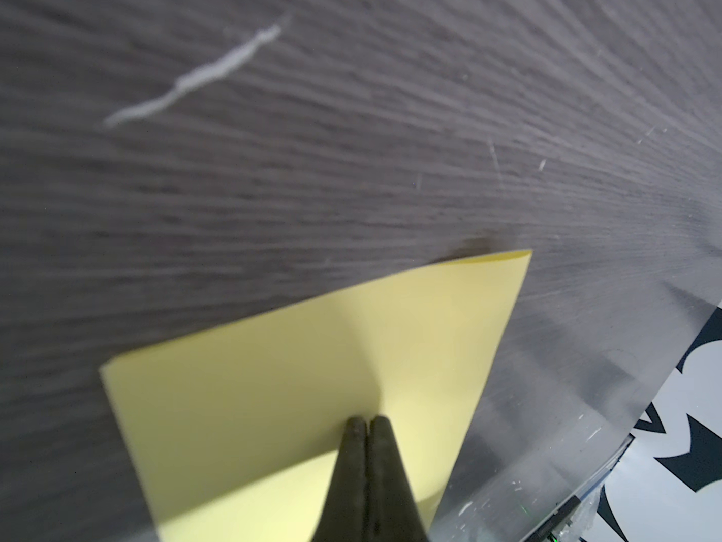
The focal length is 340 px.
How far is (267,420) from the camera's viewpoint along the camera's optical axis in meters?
0.078

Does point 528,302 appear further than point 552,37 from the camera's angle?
Yes

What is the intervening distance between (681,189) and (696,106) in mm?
46

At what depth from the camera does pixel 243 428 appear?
7.5 centimetres

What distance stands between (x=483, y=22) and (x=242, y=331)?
67 millimetres

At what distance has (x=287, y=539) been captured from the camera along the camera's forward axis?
0.352 ft

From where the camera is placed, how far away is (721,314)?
0.503m

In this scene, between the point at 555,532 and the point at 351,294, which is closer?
the point at 351,294

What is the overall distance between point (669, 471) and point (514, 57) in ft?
2.475

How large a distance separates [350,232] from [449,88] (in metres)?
0.031

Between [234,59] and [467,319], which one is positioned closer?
[234,59]

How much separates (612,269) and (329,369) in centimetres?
14.4

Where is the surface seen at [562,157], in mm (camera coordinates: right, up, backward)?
(55, 29, -90)

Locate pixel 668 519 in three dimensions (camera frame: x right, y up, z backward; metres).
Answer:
(0.488, -0.367, -0.567)

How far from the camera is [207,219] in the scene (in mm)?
50

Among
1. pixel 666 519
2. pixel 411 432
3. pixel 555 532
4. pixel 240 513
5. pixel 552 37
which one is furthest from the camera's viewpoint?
pixel 666 519

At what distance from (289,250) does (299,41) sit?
0.031 metres

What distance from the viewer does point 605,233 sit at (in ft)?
0.426

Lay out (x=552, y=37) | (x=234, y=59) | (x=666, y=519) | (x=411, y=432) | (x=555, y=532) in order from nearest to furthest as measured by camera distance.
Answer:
(x=234, y=59) → (x=552, y=37) → (x=411, y=432) → (x=555, y=532) → (x=666, y=519)

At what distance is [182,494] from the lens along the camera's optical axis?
0.074m

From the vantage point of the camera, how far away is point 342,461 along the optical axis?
0.078 metres

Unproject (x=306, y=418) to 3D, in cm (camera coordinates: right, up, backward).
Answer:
(-1.3, -3.3, -8.5)

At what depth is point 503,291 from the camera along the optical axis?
108 millimetres
